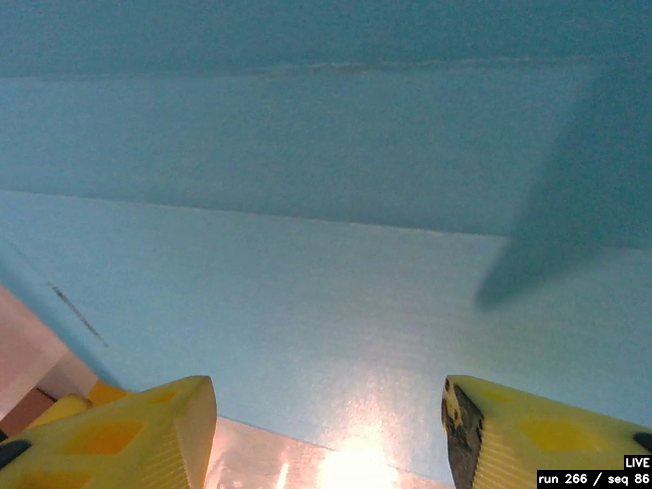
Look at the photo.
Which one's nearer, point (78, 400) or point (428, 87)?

point (428, 87)

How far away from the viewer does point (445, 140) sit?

approximately 6.6 cm

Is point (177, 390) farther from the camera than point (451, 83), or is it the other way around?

point (177, 390)

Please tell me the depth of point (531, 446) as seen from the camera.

approximately 6.1 cm

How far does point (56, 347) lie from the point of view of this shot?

approximately 24.9 cm

